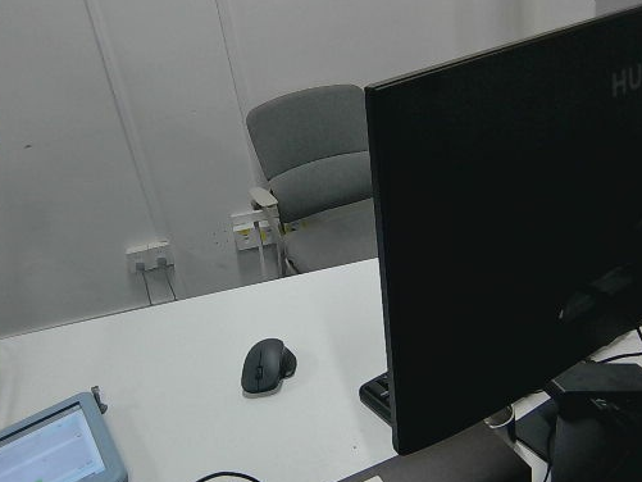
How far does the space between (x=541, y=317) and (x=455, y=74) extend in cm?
24.3

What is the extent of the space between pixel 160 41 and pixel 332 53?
1.988 ft

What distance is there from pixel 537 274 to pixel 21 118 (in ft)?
6.795

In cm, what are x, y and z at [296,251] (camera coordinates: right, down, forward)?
(-8.0, 3.6, 193.9)

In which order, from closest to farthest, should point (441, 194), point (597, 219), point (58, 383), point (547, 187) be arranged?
point (441, 194) < point (547, 187) < point (597, 219) < point (58, 383)

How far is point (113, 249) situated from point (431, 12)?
1.499m

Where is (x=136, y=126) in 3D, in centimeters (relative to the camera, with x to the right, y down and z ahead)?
(-67.1, -41.7, 215.8)

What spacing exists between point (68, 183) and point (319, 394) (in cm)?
173.9

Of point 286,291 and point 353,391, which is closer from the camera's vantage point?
point 353,391

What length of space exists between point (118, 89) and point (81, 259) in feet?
2.272

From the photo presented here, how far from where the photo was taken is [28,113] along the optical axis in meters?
2.084

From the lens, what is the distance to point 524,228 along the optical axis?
46.4 centimetres

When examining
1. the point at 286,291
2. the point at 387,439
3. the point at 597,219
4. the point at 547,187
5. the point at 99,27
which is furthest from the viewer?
the point at 99,27

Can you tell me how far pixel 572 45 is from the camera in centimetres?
42.8

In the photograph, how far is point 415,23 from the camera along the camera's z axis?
2.181 meters

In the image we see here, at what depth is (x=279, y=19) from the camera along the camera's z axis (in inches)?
82.57

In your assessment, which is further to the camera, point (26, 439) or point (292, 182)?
point (292, 182)

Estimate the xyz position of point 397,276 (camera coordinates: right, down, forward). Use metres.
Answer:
(0.054, 0.025, 0.419)

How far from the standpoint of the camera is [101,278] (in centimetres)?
237.4

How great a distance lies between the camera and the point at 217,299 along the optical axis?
3.553 feet

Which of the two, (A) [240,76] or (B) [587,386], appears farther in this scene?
(A) [240,76]

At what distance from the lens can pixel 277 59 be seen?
2.150 metres

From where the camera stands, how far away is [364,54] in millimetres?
2195
